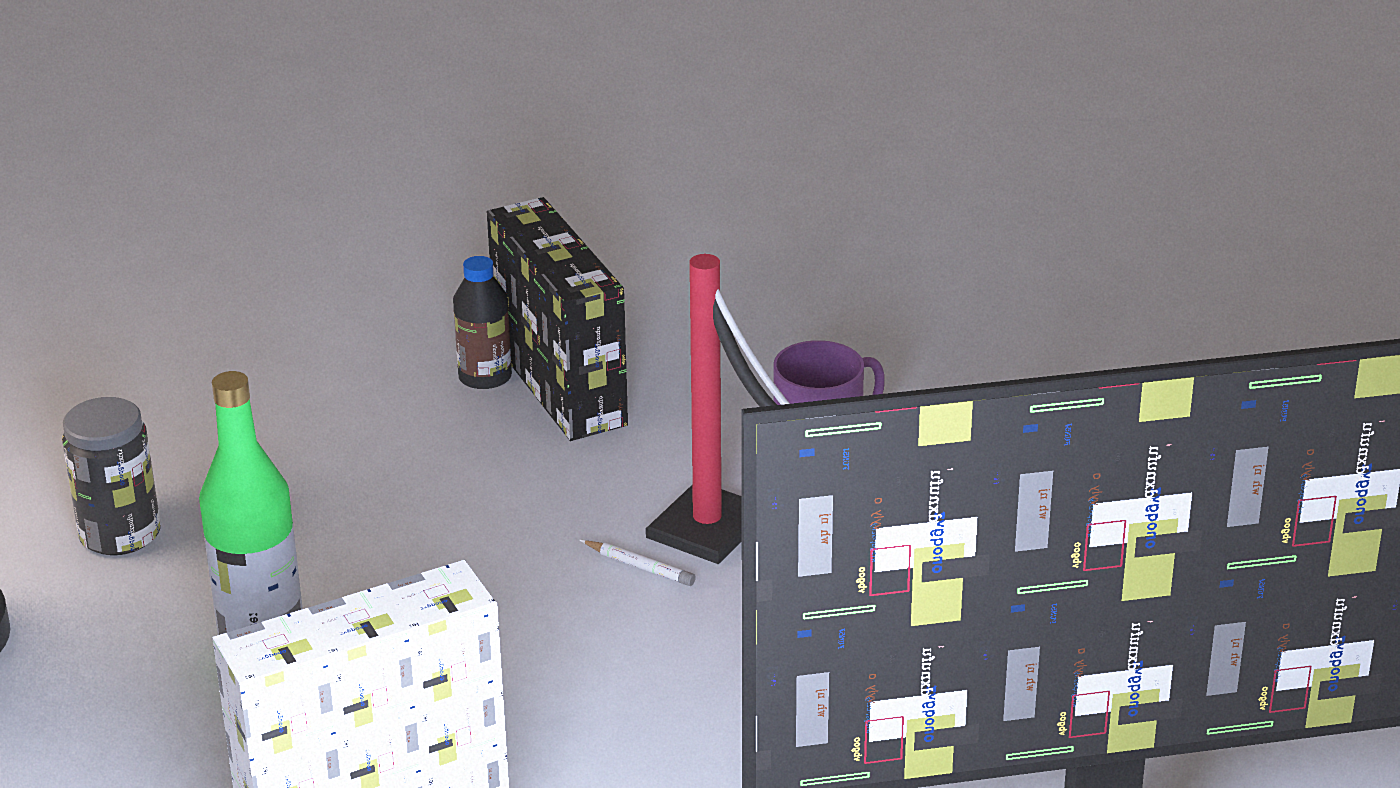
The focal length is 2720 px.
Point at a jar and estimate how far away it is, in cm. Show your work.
Position in the image: (110, 476)
Edge pixels: (98, 398), (124, 553)
Apparent span = √((124 - 98)² + (553 - 398)²) = 157 px
True span ≈ 14.8 cm
Distance = focal length · true span / apparent span = 2720 · 14.8 / 157 = 256.4 cm
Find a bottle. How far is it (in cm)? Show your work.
Position in the image: (246, 519)
Edge pixels: (200, 506), (289, 494)
Apparent span = √((289 - 200)² + (506 - 494)²) = 90 px
True span ≈ 7.5 cm
Distance = focal length · true span / apparent span = 2720 · 7.5 / 90 = 226.7 cm
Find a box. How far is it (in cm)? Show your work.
Position in the image: (561, 318)
Edge pixels: (541, 197), (589, 435)
Apparent span = √((589 - 541)² + (435 - 197)²) = 243 px
True span ≈ 25.6 cm
Distance = focal length · true span / apparent span = 2720 · 25.6 / 243 = 286.6 cm
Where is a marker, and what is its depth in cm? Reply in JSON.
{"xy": [642, 562], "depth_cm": 252.5}
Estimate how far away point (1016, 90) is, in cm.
333.1
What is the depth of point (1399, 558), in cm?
202.8
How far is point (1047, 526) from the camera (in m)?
1.952
